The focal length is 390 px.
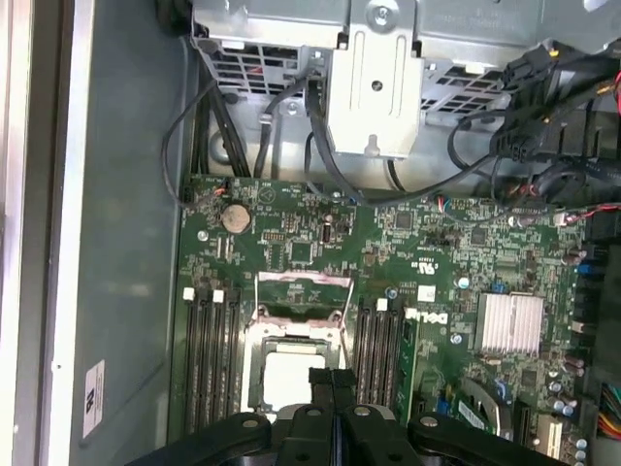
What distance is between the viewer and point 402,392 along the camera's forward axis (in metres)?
0.275

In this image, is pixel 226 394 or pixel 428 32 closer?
pixel 428 32

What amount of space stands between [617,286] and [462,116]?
6.45 inches

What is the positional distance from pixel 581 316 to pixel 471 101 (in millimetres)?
185

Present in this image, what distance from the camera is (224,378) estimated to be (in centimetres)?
28.6

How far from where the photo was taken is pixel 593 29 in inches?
6.49

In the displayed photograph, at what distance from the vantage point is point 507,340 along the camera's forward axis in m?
0.285

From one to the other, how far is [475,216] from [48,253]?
0.887 feet

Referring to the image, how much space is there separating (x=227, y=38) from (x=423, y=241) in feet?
0.625

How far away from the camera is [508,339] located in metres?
0.285

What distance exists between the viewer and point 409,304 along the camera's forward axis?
29.2 cm

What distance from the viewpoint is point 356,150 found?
7.96 inches

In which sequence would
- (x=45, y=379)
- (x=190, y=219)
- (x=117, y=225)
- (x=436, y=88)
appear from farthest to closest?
(x=190, y=219), (x=436, y=88), (x=117, y=225), (x=45, y=379)

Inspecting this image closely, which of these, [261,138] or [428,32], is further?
[261,138]

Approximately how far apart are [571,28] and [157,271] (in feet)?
0.858

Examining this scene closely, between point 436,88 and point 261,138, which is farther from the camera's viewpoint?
point 261,138

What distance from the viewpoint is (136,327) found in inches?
8.59

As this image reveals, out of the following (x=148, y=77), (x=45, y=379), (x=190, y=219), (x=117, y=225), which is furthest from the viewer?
(x=190, y=219)

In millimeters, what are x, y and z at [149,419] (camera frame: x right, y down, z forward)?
(-110, 124, 260)

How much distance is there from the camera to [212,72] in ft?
0.812

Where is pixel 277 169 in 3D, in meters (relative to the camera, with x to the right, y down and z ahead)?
(-0.026, -0.053, 0.298)

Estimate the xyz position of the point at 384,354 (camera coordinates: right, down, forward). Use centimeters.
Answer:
(5.6, 8.8, 28.8)

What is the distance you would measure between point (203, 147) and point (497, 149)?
0.207 m
